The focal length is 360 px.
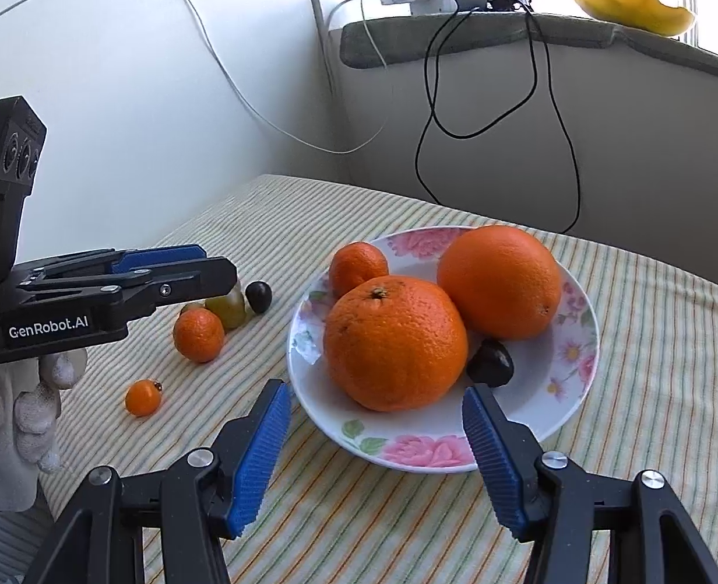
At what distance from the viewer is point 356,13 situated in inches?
19.71

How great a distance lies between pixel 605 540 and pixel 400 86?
0.57 meters

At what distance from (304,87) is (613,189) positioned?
0.50 metres

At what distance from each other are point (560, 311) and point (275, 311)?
19.9 cm

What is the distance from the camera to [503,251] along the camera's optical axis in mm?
166

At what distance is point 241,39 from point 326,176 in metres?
0.30

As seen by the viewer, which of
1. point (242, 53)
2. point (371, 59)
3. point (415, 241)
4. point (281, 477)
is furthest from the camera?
point (371, 59)

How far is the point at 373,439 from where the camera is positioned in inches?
5.99

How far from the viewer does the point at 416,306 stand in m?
0.16

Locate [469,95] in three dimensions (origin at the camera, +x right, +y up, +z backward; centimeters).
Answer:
(15.0, 27.1, -42.6)

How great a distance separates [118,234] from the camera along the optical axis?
37.6 cm

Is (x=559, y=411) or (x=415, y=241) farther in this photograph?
(x=415, y=241)

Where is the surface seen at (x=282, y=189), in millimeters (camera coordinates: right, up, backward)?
(-98, 131, -439)

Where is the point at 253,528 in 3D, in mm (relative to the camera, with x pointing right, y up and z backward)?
(-54, -117, -145)

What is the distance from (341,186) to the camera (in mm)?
410

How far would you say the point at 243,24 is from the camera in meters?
0.40

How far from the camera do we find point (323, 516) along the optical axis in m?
0.15

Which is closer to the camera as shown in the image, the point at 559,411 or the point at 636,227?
the point at 559,411

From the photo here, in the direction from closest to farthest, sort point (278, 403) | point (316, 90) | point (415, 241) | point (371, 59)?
point (278, 403) < point (415, 241) < point (371, 59) < point (316, 90)

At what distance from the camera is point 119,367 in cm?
25.2

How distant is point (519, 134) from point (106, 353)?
1.785ft

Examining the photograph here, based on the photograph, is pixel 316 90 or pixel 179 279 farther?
pixel 316 90

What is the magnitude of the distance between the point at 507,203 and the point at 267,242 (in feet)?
1.17
